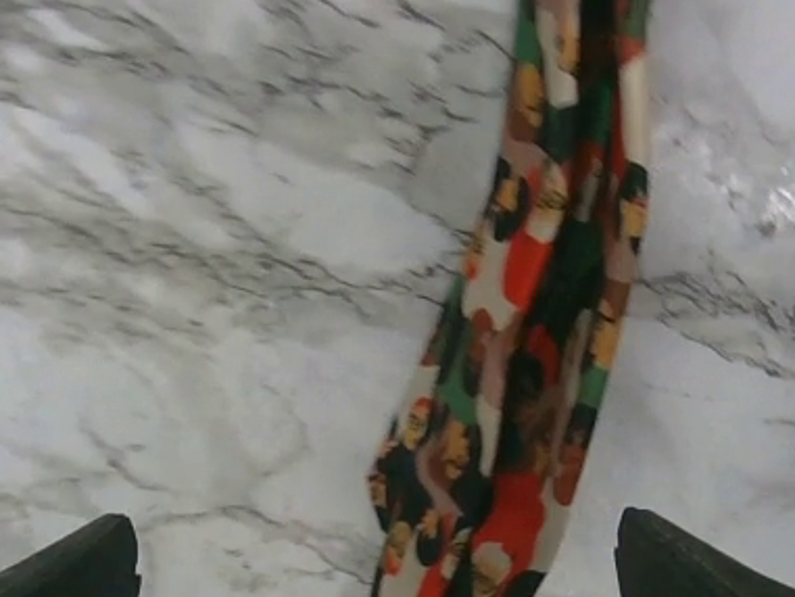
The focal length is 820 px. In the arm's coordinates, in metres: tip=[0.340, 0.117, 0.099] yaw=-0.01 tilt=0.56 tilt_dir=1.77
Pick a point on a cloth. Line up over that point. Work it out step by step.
Cloth: pixel (478, 464)
Spot straight below the gripper: (419, 408)
Offset right in the image: about 0.017 m
Offset up in the image: about -0.004 m
Image right, in the arm's axes = (cos(yaw), sin(yaw)) = (cos(-0.01), sin(-0.01)) = (1.000, -0.010)
Image up, in the arm's axes = (-sin(yaw), cos(yaw)) = (0.010, 1.000)
Move = offset right * image right + offset up * image up = 0.017 * (1.000, -0.010) + (-0.004) * (0.010, 1.000) = (0.017, -0.004) m
New position = tip + move = (0.340, 0.117) + (0.017, -0.004) = (0.357, 0.113) m
Length of the move = sqrt(0.017^2 + (-0.004)^2) = 0.017 m
Lined up already (within 0.02 m)? 0.017 < 0.02, so yes
